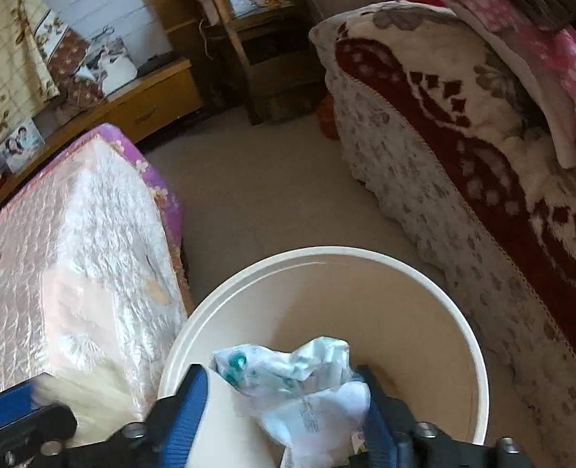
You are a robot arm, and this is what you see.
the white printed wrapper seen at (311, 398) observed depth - 8.7 centimetres
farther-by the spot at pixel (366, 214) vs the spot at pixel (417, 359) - 51.9 centimetres
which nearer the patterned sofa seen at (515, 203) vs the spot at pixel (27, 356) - the spot at pixel (27, 356)
